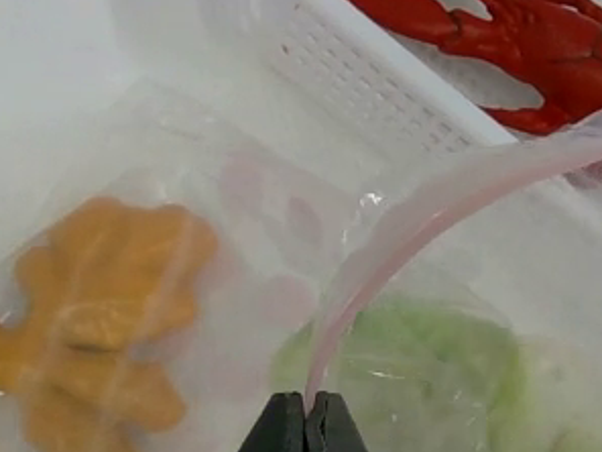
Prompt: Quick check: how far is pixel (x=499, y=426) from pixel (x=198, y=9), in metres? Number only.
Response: 0.344

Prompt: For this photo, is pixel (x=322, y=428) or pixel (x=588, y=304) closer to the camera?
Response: pixel (x=322, y=428)

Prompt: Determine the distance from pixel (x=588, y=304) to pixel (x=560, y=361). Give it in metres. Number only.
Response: 0.286

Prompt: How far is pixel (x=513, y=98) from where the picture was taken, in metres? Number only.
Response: 0.462

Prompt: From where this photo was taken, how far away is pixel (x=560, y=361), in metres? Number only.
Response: 0.167

